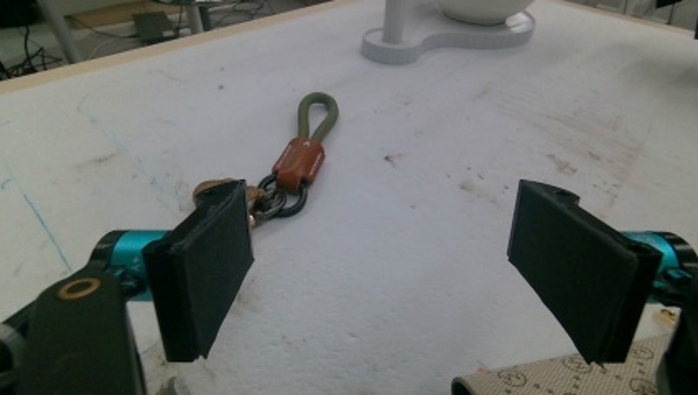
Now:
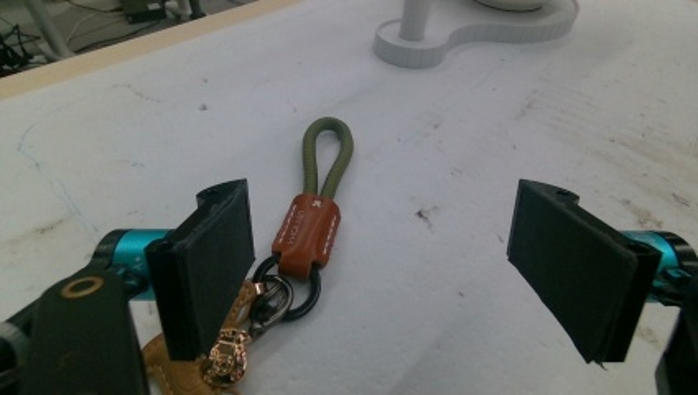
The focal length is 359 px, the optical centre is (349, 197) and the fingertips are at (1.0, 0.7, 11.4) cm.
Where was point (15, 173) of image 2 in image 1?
[77, 125]
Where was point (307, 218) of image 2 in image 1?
[298, 151]
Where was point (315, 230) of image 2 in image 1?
[304, 159]
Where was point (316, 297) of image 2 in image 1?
[303, 202]
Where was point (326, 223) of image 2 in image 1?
[313, 156]
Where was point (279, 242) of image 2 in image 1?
[277, 166]
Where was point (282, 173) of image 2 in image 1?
[281, 129]
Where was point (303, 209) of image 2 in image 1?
[296, 147]
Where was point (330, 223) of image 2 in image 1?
[316, 156]
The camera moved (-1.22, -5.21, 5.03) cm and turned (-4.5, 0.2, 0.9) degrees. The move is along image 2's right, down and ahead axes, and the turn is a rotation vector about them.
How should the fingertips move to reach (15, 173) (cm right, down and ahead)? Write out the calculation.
Match in image 1: (77, 125)
Lens distortion: small
Corrected for the turn = (77, 125) rotated by (4.5, -0.2, -0.9) degrees = (69, 99)
Disparity in y = 99 - 173 = -74 px
Pixels from centre = 99 - 197 = -98 px
Depth = (focal length × move down - pixels from centre × move ahead) / disparity = (359 × (-5.21) - (-98) × 5.03) / (-74) = (-1870.39 - (-492.94)) / (-74) = -1377.45 / (-74) = 18.6 cm
Right of the camera ≈ -17.5 cm
Down from the camera ≈ -1.3 cm
Offset = (right, down, depth) - fingertips = (-17.5, -1.3, 18.6) - (1.0, 0.7, 11.4) = (-18.5, -2.0, 7.2) cm
Between the fingers? no
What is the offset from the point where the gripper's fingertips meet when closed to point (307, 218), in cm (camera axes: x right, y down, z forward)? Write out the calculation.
Match in image 1: (298, 151)
Lens distortion: small
Corrected for the turn = (298, 151) rotated by (4.5, -0.2, -0.9) degrees = (295, 123)
Disparity in y = 123 - 218 = -95 px
Pixels from centre = 123 - 197 = -74 px
Depth = (focal length × move down - pixels from centre × move ahead) / disparity = (359 × (-5.21) - (-74) × 5.03) / (-95) = (-1870.39 - (-372.22)) / (-95) = -1498.17 / (-95) = 15.8 cm
Right of the camera = (x - centre x) × depth / focal length = (307 - 349) × 15.8 / 359 = -1.8 cm
Down from the camera = (y - centre y) × depth / focal length = (218 - 197) × 15.8 / 359 = 0.9 cm
Offset = (right, down, depth) - fingertips = (-1.8, 0.9, 15.8) - (1.0, 0.7, 11.4) = (-2.8, 0.2, 4.4) cm
Between the fingers? no
